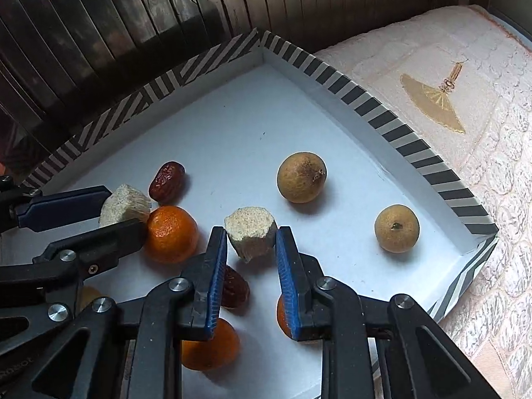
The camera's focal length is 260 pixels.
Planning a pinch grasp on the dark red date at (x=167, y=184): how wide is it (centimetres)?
1.9
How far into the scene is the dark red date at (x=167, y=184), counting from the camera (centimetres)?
15.4
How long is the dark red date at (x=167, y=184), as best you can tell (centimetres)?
2.8
